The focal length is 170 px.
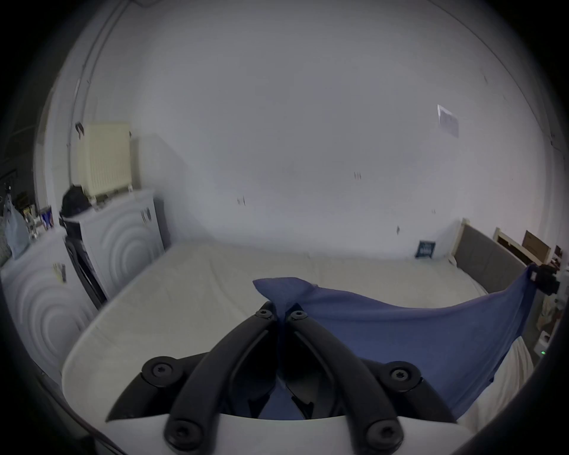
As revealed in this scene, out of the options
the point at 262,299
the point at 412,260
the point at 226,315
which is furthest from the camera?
the point at 412,260

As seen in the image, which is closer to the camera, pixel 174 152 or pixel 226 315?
pixel 226 315

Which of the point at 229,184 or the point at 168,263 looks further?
the point at 229,184

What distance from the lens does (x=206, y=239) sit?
1.002m

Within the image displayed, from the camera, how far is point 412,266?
0.841 metres

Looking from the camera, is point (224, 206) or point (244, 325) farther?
point (224, 206)

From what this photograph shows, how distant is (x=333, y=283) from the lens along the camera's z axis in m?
0.716

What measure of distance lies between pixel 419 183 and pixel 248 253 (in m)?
1.105

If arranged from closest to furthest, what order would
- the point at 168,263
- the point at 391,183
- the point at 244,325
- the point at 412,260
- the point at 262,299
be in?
the point at 244,325, the point at 262,299, the point at 168,263, the point at 391,183, the point at 412,260

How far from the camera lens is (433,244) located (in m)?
0.918

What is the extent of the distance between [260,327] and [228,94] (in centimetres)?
107.8

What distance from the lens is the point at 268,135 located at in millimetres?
806

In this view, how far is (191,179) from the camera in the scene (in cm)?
94.0

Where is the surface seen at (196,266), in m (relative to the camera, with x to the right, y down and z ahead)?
(-0.434, 0.187, 0.743)

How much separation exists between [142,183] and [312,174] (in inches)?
49.79

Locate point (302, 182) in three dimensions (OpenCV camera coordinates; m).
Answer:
(0.093, -0.246, 0.886)

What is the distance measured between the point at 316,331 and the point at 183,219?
1.222 m

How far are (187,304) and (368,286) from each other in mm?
774

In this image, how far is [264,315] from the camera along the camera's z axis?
0.290 feet

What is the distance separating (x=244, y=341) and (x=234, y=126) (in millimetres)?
995

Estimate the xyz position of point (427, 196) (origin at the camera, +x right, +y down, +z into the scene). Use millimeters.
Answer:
(907, -204, 815)

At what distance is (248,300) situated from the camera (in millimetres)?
596

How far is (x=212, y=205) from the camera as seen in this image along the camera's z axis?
99.1 cm
